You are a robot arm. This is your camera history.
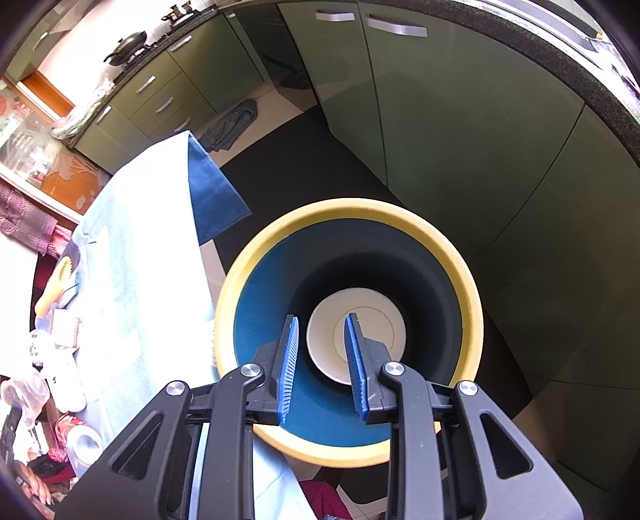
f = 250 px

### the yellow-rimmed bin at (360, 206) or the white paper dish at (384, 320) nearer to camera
the yellow-rimmed bin

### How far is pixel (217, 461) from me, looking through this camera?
40 millimeters

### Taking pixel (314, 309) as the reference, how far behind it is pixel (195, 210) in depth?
116 millimeters

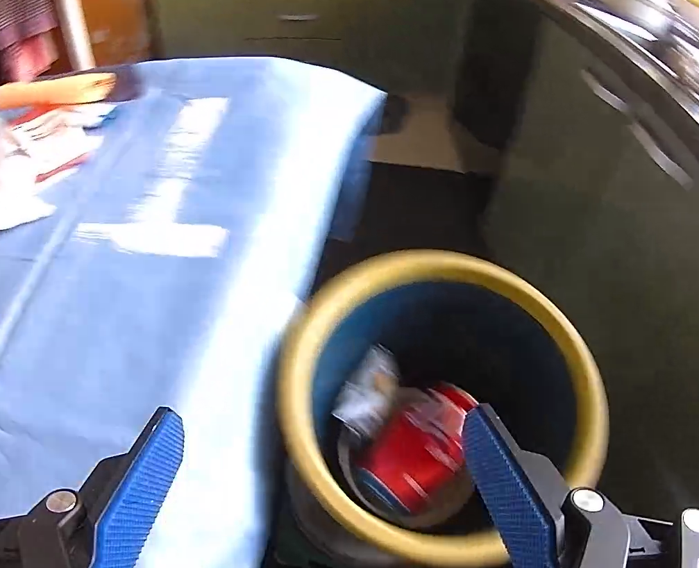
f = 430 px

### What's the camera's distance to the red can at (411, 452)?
329 millimeters

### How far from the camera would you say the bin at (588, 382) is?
283 millimeters

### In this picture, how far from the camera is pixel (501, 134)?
1069 millimeters

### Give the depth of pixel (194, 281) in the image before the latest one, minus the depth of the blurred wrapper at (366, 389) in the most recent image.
-135 millimeters

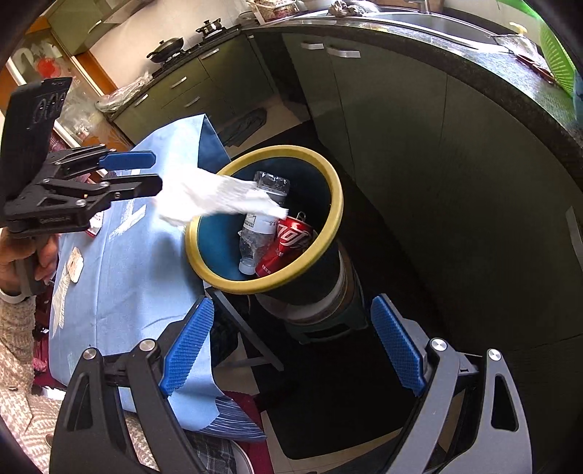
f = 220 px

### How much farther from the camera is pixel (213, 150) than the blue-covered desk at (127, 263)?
303 millimeters

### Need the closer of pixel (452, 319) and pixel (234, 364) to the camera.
pixel (452, 319)

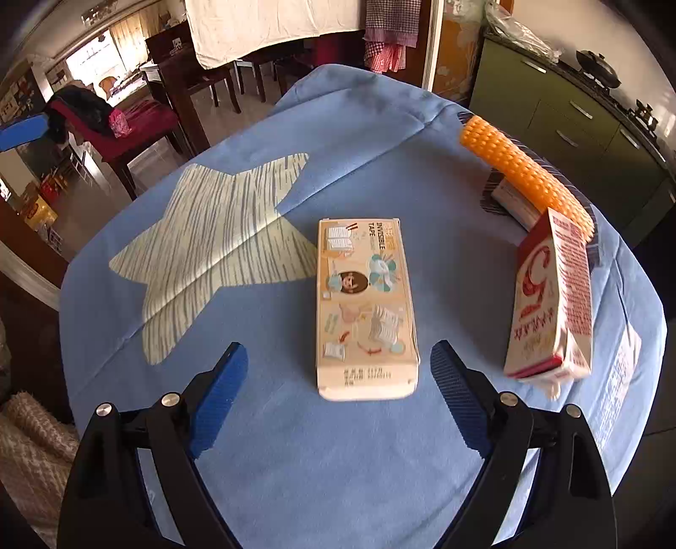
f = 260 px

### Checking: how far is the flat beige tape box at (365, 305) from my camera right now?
148 millimeters

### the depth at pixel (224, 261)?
185 millimeters

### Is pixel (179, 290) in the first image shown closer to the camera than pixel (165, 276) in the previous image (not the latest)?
yes

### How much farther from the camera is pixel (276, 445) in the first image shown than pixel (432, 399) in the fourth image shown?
29 millimeters

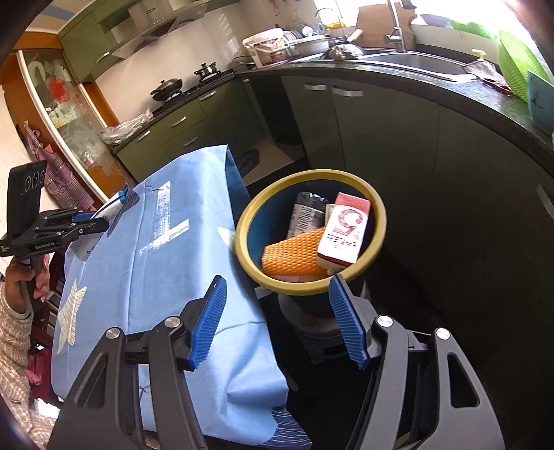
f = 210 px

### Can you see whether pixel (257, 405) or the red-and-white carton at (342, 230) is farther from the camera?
the red-and-white carton at (342, 230)

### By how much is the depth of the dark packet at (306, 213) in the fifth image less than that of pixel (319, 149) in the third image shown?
850 millimeters

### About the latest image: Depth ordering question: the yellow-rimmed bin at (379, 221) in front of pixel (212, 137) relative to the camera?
yes

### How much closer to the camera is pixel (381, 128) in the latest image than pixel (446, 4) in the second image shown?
979 millimeters

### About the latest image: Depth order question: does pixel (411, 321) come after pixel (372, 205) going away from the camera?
yes

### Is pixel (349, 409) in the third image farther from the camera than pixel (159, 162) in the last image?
no

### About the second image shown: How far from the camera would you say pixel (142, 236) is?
283 millimeters

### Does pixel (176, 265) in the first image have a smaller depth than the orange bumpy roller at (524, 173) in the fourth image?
no

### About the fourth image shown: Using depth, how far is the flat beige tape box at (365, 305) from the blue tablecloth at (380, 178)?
127 millimeters

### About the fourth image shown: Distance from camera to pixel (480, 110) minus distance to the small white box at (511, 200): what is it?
1006 millimeters

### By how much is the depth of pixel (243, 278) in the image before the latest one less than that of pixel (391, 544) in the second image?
32 millimeters

